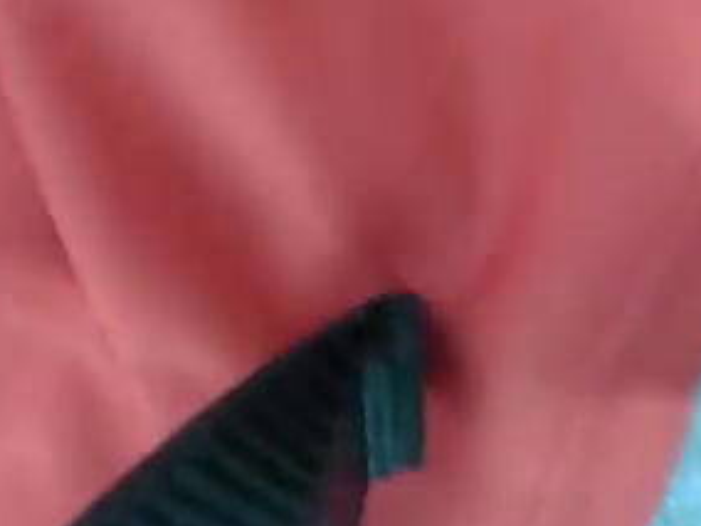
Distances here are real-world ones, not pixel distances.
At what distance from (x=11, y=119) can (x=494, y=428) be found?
0.061 meters

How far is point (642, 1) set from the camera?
0.333ft

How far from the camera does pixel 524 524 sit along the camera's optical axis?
130mm

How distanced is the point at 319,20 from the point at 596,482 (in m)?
0.061

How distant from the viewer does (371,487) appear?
5.20 inches

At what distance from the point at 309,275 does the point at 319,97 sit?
21 millimetres

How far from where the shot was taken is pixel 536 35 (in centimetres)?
10.6

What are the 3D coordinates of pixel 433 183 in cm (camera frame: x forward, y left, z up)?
(11.6, -0.9, 0.8)

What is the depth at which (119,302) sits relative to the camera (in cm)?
12.4

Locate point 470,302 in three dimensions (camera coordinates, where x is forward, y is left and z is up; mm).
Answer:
(121, -13, -4)

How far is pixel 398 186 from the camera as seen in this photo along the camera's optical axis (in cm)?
11.7

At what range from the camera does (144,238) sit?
0.120 meters

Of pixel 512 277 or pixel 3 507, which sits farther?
pixel 3 507

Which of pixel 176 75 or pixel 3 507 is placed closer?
pixel 176 75

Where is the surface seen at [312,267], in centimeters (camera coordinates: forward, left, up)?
(12.2, 0.4, 0.0)

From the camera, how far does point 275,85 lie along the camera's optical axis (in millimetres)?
111

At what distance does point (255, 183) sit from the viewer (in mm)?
117

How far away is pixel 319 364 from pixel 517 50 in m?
0.038

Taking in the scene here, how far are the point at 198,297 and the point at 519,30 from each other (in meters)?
0.045
